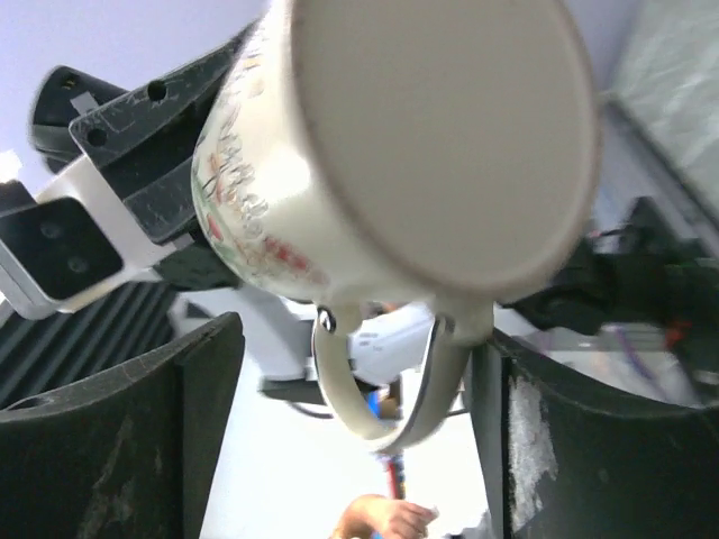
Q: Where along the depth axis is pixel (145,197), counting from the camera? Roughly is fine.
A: Around 8 in.
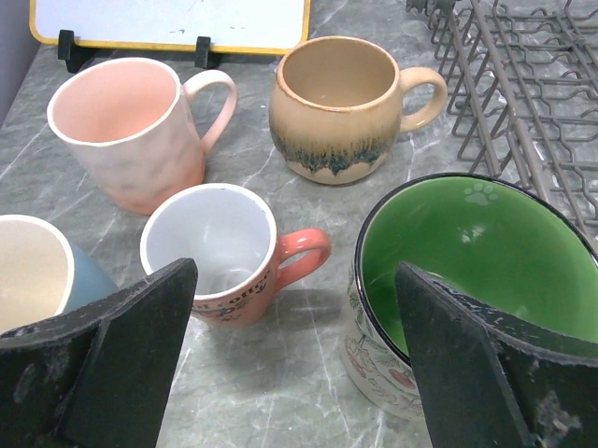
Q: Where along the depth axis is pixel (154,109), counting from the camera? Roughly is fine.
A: Around 11 in.
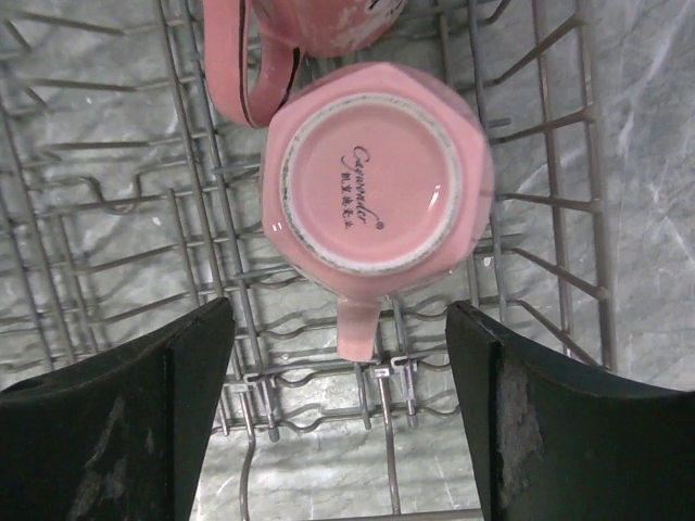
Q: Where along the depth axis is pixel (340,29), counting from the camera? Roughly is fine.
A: Around 7 in.
